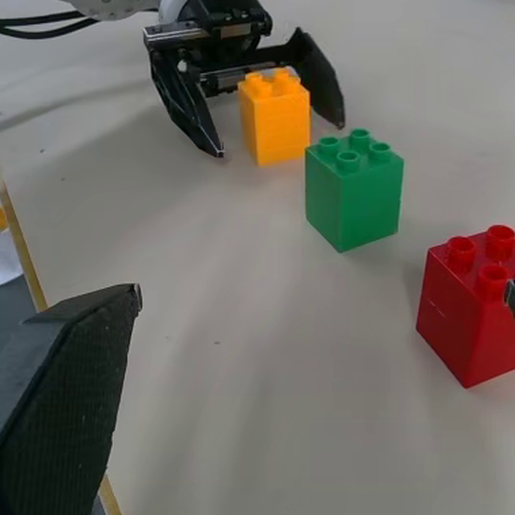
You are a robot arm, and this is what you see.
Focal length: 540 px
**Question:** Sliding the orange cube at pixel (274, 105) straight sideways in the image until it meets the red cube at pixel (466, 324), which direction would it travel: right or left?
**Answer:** Right

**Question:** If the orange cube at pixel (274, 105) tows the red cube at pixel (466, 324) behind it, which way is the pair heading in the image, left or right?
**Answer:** Left

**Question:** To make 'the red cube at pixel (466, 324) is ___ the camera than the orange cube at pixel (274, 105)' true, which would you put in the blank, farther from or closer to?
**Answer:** Closer to

